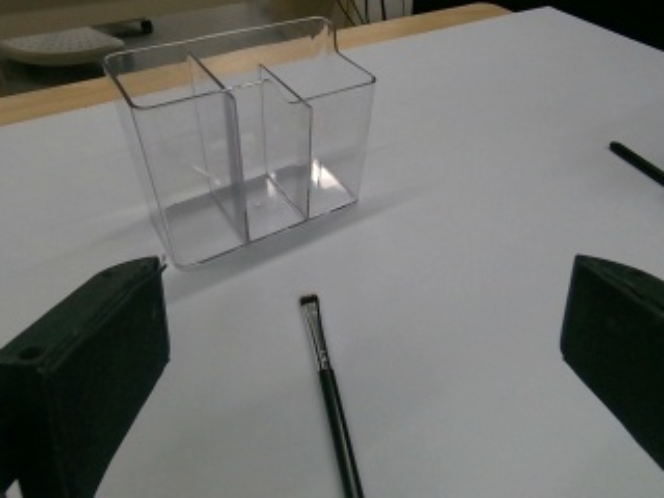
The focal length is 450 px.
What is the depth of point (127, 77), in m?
0.223
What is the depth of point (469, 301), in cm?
24.8
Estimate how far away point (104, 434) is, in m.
0.071
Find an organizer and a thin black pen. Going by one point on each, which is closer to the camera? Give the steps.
Organizer: at (245, 100), depth ~ 20.5 cm
Thin black pen: at (310, 306), depth ~ 23.9 cm
Compare the depths: 20.5 < 23.9
Answer: organizer
